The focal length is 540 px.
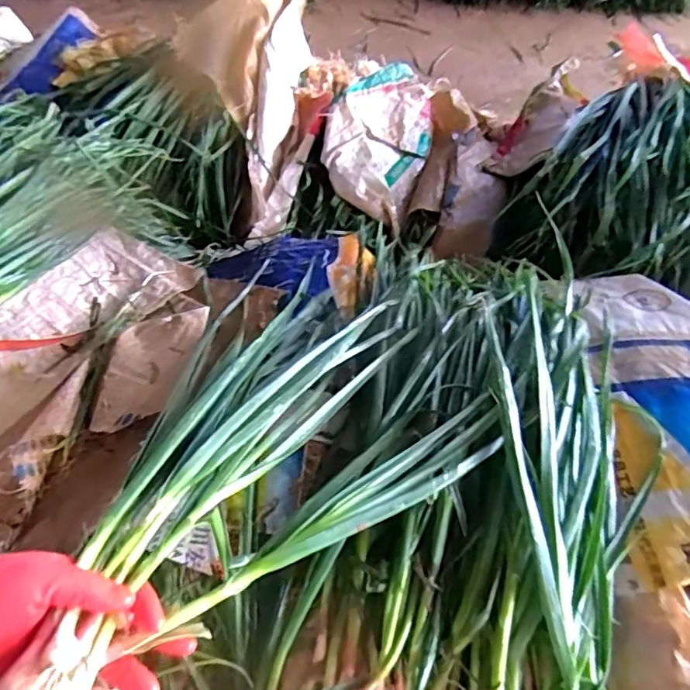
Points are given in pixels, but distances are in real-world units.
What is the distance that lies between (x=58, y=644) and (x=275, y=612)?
8.69 inches

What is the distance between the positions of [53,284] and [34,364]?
13.1 centimetres

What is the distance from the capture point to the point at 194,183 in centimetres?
106.5

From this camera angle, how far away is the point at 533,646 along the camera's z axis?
1.506 feet

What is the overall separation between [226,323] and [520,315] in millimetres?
370

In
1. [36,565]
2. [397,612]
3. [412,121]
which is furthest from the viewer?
[412,121]

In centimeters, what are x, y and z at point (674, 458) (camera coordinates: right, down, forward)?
(34.3, 11.8, 56.3)

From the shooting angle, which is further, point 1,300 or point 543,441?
point 1,300

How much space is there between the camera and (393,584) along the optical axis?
0.480m

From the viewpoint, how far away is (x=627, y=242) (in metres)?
0.882

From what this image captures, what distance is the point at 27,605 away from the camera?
0.328 meters

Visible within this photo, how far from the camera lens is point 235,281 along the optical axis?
79.3 cm

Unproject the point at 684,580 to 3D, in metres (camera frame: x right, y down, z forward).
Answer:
(0.311, 0.216, 0.495)

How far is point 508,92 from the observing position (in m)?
2.572

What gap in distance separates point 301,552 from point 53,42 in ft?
4.148

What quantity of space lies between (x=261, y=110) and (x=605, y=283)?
0.736 m

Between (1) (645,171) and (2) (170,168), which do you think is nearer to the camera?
(1) (645,171)

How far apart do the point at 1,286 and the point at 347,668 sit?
2.050ft

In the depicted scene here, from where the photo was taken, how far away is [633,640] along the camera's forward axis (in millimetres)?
496

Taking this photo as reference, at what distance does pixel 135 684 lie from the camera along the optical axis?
0.352 m

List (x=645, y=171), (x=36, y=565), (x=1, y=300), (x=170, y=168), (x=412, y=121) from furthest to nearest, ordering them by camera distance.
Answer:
(x=412, y=121), (x=170, y=168), (x=645, y=171), (x=1, y=300), (x=36, y=565)

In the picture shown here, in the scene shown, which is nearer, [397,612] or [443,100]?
[397,612]

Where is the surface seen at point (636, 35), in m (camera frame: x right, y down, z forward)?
(0.670, -0.713, 1.243)
